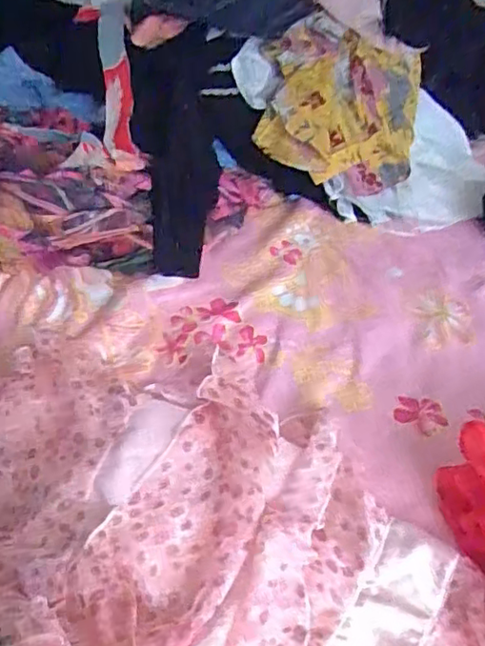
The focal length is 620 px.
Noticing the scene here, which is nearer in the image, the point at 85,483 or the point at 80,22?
the point at 85,483

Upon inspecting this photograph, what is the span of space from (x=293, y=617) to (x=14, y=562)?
22.5 centimetres

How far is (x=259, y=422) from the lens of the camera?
1.751ft

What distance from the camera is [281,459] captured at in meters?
0.52

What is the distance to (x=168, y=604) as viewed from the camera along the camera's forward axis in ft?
1.46

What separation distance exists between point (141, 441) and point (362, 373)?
244 millimetres

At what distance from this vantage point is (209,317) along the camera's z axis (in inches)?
26.29

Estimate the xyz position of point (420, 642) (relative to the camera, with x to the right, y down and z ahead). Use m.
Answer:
(0.124, 0.224, 0.448)

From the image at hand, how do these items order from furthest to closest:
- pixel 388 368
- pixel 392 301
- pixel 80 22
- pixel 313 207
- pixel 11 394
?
pixel 80 22
pixel 313 207
pixel 392 301
pixel 388 368
pixel 11 394

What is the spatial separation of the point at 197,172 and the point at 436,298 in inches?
13.50

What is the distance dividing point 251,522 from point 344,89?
598 mm

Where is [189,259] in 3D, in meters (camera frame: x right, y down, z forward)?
(-0.063, -0.074, 0.719)

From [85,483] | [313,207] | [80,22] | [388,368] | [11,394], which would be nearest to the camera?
[85,483]

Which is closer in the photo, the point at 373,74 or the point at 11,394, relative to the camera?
the point at 11,394

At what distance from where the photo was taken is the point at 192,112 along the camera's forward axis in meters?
0.88

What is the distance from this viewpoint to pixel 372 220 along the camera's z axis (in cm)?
84.9

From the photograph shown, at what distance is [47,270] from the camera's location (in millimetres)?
687

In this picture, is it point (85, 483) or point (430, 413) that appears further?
point (430, 413)

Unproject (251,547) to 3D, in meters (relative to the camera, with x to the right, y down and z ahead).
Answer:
(0.006, 0.164, 0.458)

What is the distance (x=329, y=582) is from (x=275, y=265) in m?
0.39

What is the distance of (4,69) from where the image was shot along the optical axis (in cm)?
88.7

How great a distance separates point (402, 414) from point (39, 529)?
0.34 meters

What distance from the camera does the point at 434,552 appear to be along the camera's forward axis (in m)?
0.48
